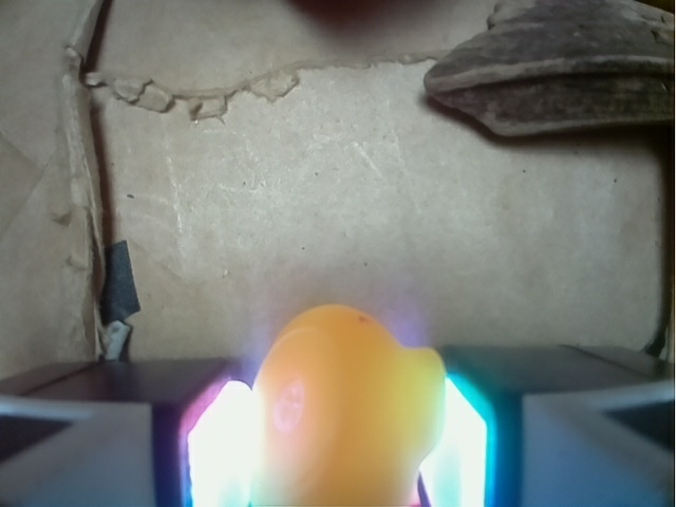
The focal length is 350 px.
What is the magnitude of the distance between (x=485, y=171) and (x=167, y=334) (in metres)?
0.066

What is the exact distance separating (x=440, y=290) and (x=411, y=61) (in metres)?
0.043

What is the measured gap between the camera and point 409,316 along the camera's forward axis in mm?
62

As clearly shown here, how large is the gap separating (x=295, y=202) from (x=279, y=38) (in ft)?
0.106

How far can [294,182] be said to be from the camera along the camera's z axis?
0.212 feet

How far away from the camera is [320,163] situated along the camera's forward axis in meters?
0.064

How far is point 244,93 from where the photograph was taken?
66mm

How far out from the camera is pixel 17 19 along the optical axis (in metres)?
0.069

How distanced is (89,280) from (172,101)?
38 millimetres

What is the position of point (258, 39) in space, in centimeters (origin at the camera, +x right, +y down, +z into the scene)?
(-1.2, -4.3, 6.6)

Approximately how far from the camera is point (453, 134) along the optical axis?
0.205 ft

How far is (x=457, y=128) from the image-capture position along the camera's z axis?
62 millimetres

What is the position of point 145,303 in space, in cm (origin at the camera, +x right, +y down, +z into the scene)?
(-3.4, 0.9, 6.6)

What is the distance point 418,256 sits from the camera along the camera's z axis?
0.205ft

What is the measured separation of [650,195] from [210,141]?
83 mm

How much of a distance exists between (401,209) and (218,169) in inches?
1.38

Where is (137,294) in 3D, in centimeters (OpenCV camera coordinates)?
(-3.5, 0.7, 6.6)

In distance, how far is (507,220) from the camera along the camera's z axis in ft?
0.201
